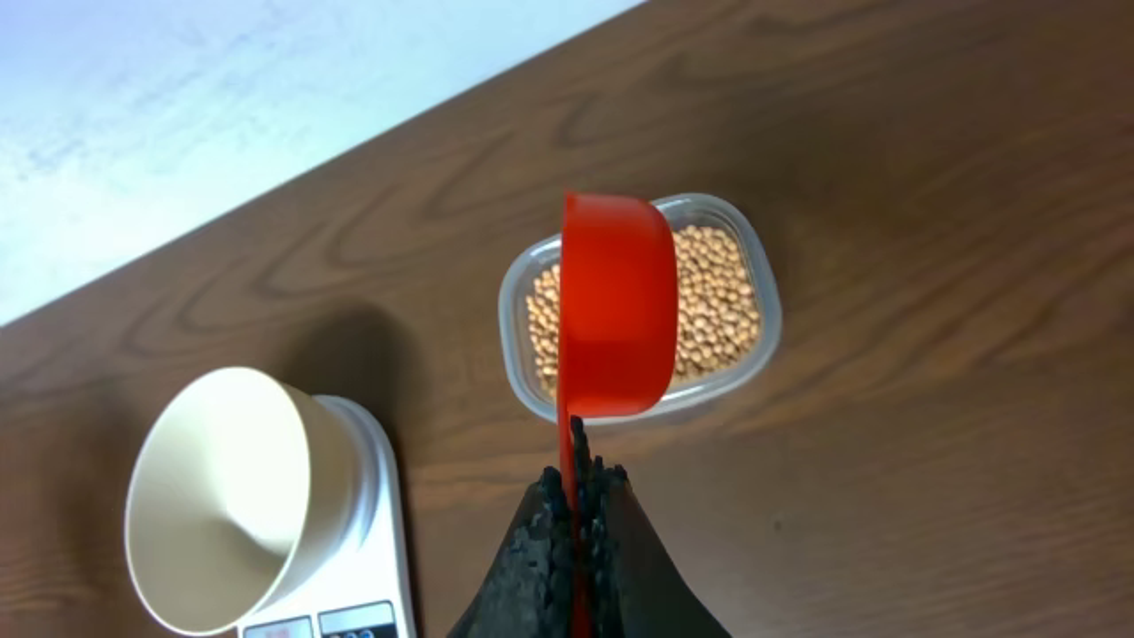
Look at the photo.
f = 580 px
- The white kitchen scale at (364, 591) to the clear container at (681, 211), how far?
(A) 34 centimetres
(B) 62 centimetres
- A
